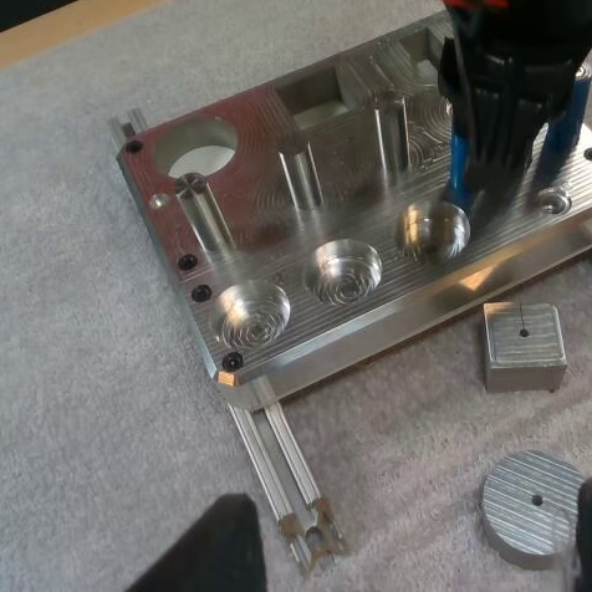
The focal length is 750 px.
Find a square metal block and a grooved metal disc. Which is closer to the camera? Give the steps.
Square metal block: pixel (525, 350), depth ~ 39.2 cm
Grooved metal disc: pixel (530, 491), depth ~ 35.4 cm
Comparison: 35.4 < 39.2
Closer: grooved metal disc
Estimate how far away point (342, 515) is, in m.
0.383
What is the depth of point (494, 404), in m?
0.408
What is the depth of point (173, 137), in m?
0.458
